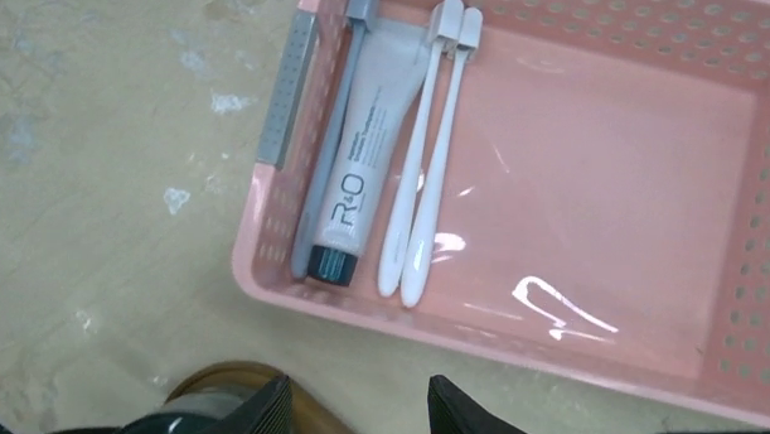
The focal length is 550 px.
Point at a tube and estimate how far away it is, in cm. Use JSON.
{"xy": [393, 57], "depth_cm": 34.2}
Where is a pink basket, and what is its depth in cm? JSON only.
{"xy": [664, 87], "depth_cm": 35.2}
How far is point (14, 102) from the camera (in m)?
0.353
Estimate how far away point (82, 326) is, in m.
0.346
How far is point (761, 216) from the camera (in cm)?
32.2
